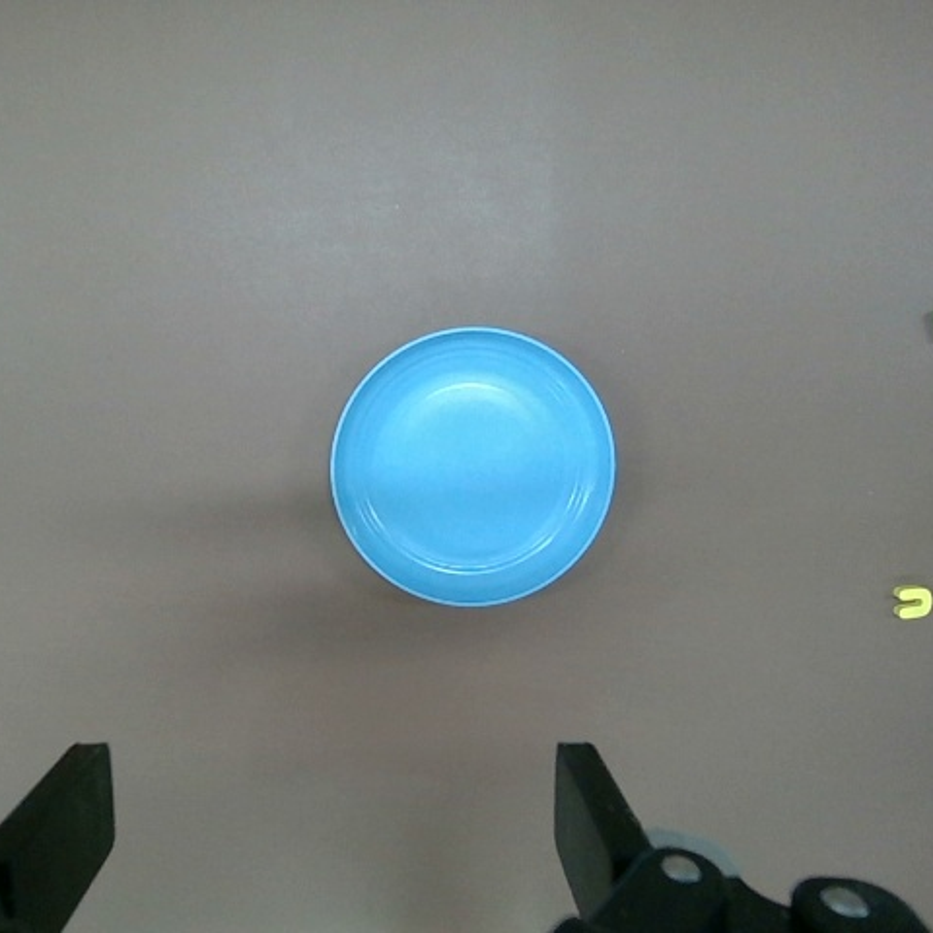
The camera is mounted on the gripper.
Relative to where the jaws point in the wrist view, the blue plate at (473, 469) is 1.3 in up.
The remaining forward travel before the fingers are even with the blue plate at (473, 469) is 15.0 in.
To line the gripper up with the blue plate at (473, 469), it needs to move 2.9 in right.
